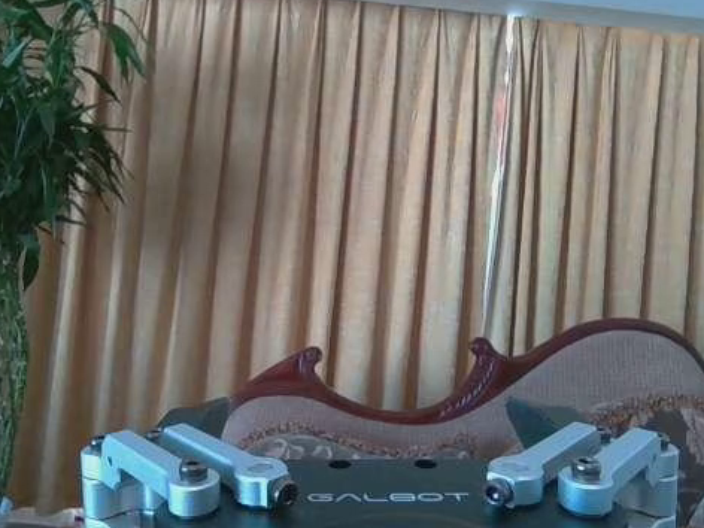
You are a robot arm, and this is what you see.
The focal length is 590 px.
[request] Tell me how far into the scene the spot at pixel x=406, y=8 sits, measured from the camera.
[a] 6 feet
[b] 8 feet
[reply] [b] 8 feet
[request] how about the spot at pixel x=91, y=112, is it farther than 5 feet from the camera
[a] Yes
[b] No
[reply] [a] Yes
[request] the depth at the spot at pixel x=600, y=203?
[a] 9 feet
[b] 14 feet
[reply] [a] 9 feet
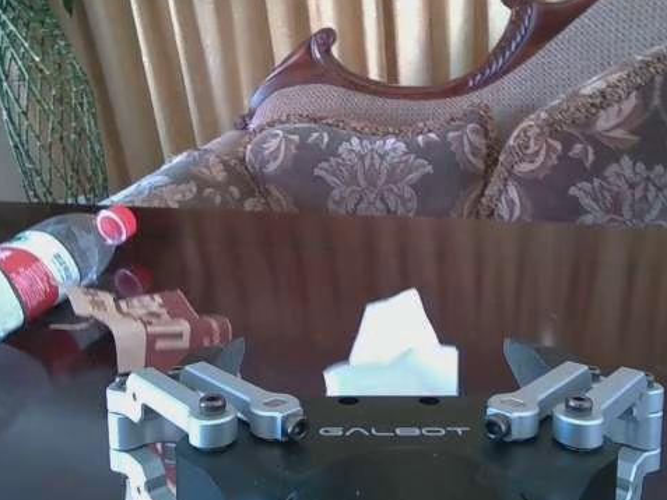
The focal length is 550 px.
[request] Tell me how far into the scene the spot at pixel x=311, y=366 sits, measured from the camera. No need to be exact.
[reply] 1 foot.
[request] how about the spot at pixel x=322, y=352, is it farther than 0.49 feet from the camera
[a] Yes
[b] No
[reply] [a] Yes
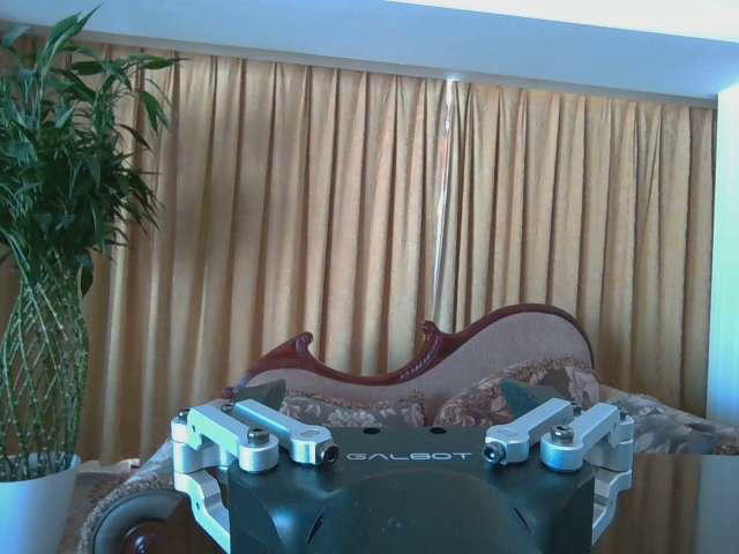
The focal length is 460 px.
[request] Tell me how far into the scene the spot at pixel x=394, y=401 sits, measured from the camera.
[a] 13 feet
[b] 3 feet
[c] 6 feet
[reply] [c] 6 feet
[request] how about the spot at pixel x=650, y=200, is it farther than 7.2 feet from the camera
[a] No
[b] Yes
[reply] [b] Yes
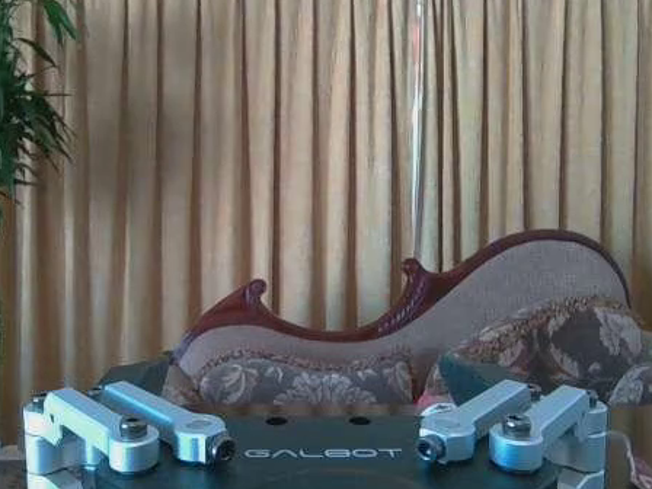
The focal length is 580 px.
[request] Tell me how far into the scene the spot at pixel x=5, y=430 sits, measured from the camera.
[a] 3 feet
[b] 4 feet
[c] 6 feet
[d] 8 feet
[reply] [d] 8 feet
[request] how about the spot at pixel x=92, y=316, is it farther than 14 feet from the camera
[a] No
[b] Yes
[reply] [a] No
